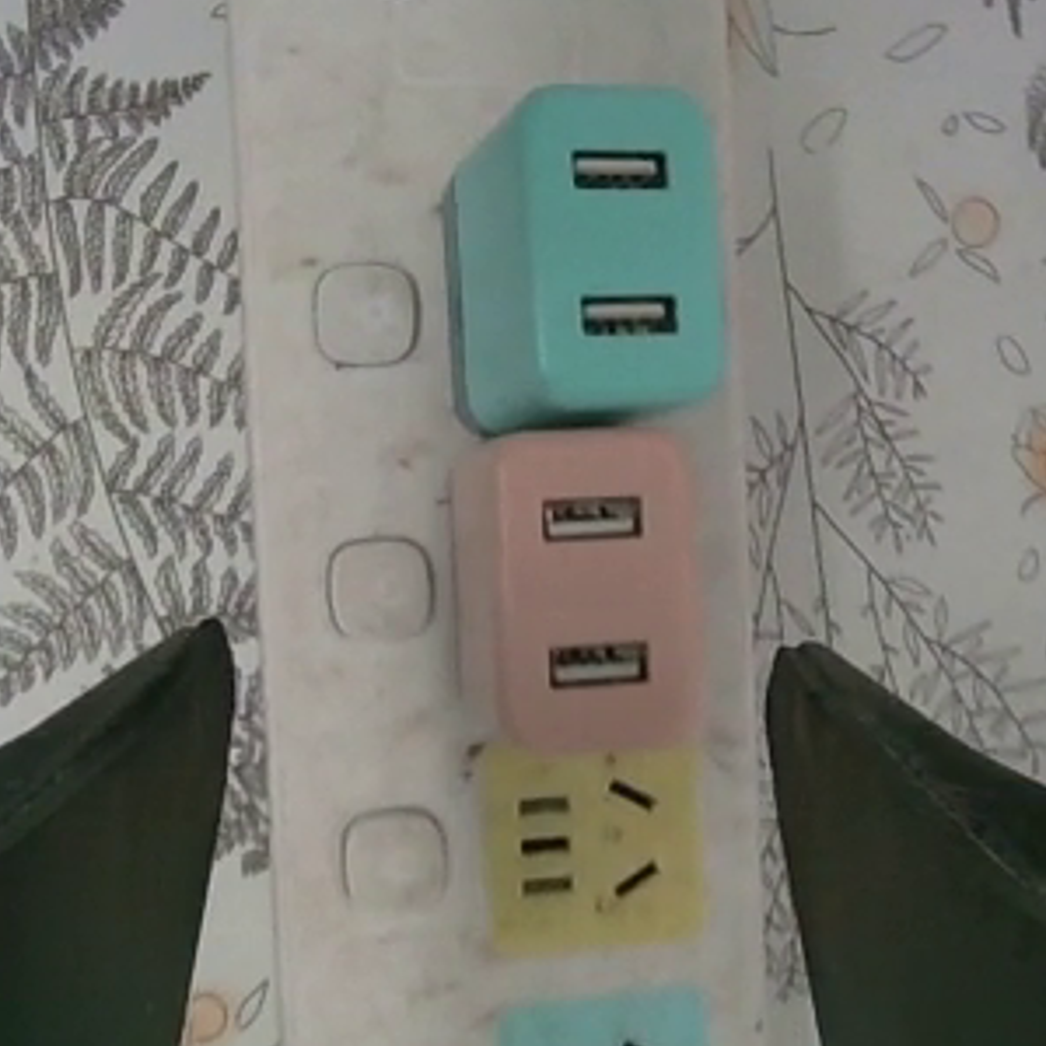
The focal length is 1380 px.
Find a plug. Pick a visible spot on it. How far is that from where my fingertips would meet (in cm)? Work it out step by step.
Where the fingertips would meet: pixel (498, 668), depth ≈ 14.9 cm
Plug: pixel (582, 215), depth ≈ 16.7 cm
Ahead = object depth − fingertip depth = 16.7 − 14.9 = 1.8 cm
Right of the fingertips ≈ 1.0 cm
Down from the fingertips ≈ -5.3 cm
Total distance = √(ahead² + right² + down²) = √(1.8² + 1.0² + (-5.3)²) = 5.7 cm
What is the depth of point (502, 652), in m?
0.17
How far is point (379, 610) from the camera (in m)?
0.21
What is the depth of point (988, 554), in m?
0.26
